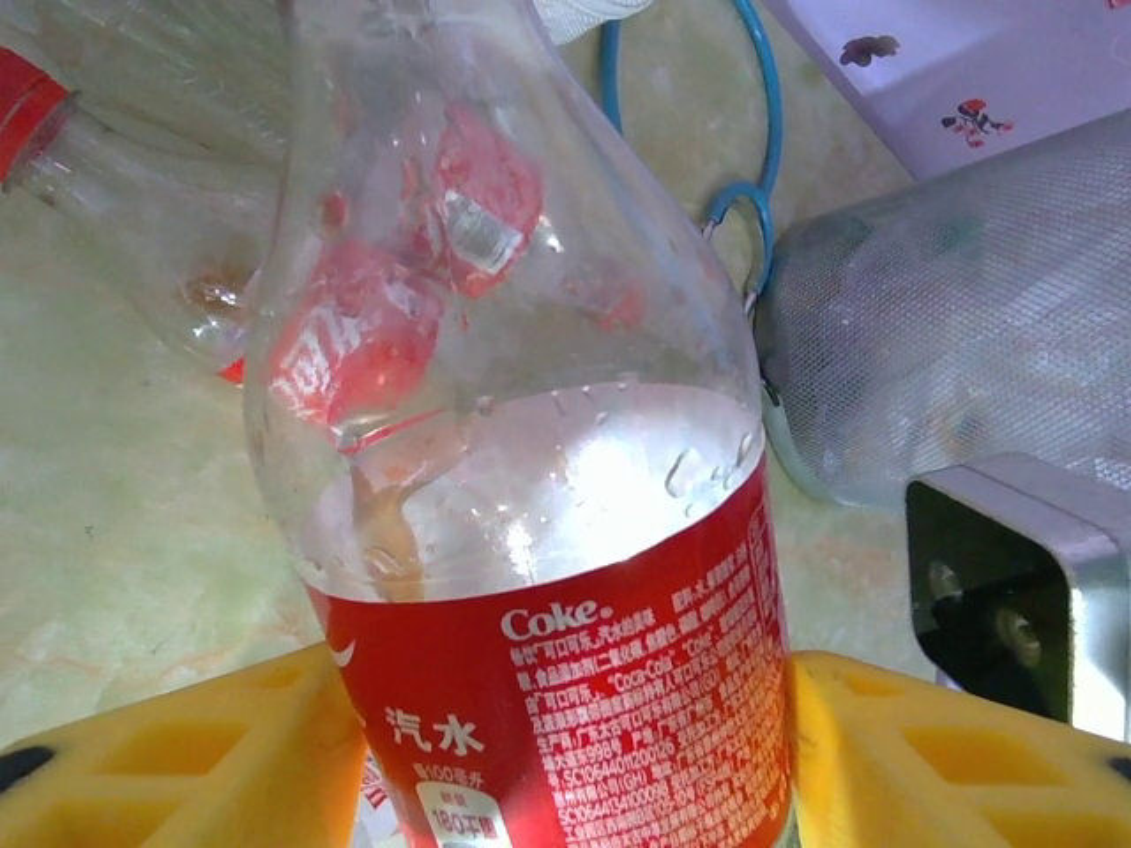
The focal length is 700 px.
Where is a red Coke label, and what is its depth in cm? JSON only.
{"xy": [598, 707], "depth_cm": 7.3}
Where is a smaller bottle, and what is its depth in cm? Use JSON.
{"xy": [179, 221], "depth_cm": 20.4}
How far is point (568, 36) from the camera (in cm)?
26.2
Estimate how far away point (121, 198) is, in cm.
19.5
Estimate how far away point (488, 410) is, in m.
0.077
